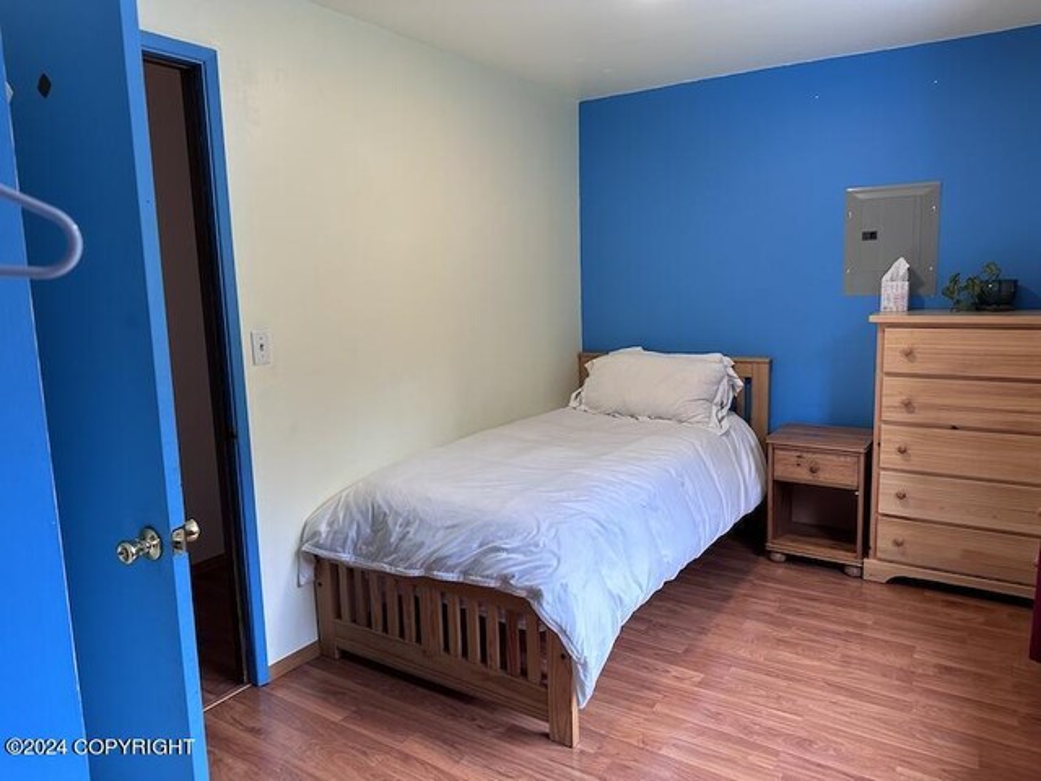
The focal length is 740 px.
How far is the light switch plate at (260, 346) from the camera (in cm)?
245.0
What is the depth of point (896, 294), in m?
3.152
